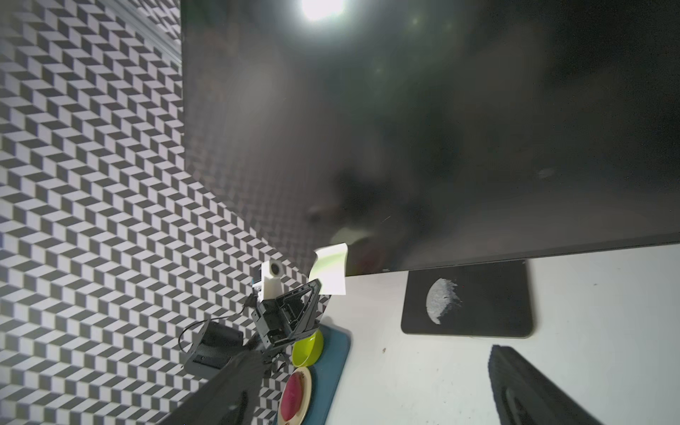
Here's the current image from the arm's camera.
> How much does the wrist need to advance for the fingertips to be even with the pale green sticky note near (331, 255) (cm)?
26.2
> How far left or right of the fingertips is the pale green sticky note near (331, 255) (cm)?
left by 3.5
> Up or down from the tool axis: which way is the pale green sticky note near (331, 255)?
down
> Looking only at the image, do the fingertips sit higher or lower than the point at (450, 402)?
higher
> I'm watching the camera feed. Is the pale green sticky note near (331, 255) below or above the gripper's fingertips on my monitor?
above
